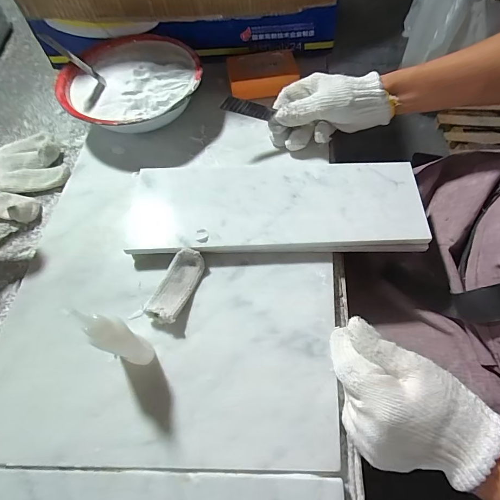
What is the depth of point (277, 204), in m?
0.353
